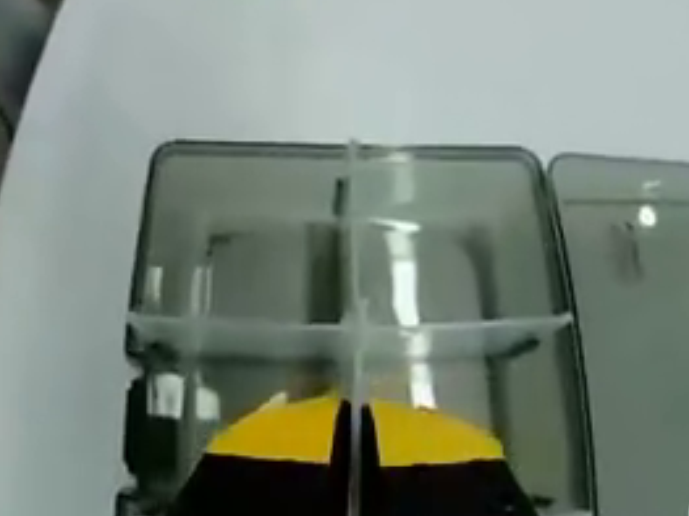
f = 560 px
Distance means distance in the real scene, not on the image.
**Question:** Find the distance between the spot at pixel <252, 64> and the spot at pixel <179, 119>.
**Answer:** 40 mm

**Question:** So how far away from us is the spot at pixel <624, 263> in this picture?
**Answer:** 165 mm

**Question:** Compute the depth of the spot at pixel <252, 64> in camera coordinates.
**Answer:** 219 mm

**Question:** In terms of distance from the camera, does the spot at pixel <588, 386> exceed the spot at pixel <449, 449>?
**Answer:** Yes

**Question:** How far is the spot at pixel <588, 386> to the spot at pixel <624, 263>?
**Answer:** 45 mm

